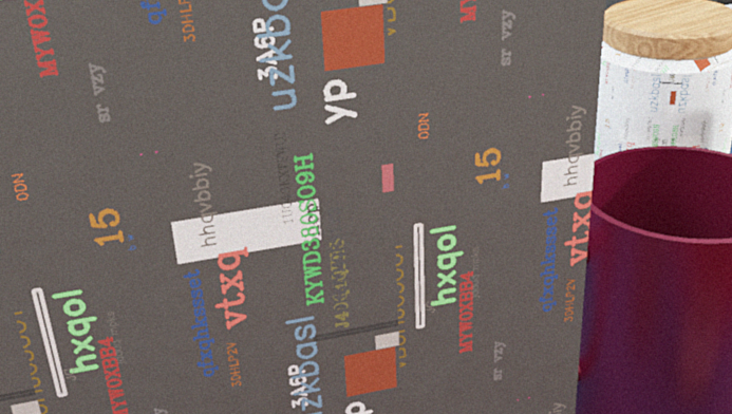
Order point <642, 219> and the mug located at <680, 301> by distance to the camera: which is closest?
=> The mug located at <680, 301>
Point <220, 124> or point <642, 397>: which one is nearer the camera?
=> Point <220, 124>
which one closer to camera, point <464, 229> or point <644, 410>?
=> Point <464, 229>
